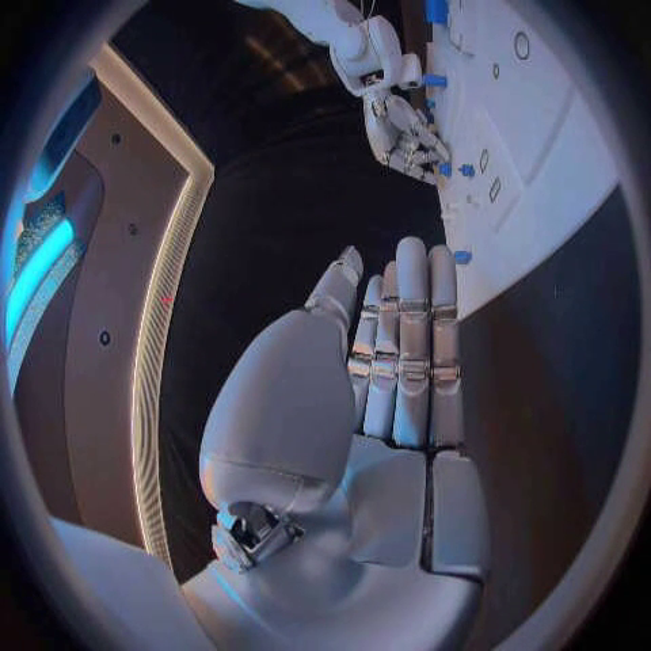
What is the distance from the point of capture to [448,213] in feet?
0.858

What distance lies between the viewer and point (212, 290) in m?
0.975

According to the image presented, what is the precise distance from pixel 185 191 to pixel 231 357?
1415 mm

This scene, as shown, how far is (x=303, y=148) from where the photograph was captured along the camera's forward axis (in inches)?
37.35

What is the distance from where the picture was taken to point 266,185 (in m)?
0.996

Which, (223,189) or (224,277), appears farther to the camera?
(223,189)

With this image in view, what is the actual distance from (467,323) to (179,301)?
5.204 ft

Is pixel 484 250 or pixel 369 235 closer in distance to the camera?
pixel 484 250

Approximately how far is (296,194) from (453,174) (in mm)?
834

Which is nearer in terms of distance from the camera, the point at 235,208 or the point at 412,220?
the point at 412,220

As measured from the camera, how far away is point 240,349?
2.621 ft

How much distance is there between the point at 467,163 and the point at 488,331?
179 millimetres

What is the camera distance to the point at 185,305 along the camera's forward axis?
3.524 feet

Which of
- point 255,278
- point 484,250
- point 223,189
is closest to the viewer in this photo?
point 484,250

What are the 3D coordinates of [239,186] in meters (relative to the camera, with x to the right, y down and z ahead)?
(-0.647, -0.829, 1.133)

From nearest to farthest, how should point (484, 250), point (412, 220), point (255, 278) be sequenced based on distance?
1. point (484, 250)
2. point (412, 220)
3. point (255, 278)

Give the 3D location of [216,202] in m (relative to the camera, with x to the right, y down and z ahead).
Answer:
(-0.904, -0.809, 1.228)

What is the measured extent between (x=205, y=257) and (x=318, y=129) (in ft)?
3.346

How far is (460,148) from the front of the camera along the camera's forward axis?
17.3cm

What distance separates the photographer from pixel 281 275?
0.799 metres

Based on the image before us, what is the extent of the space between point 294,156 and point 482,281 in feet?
3.896

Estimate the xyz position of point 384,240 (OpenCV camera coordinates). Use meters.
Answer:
(0.227, -0.268, 0.676)

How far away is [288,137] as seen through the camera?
1.036 metres
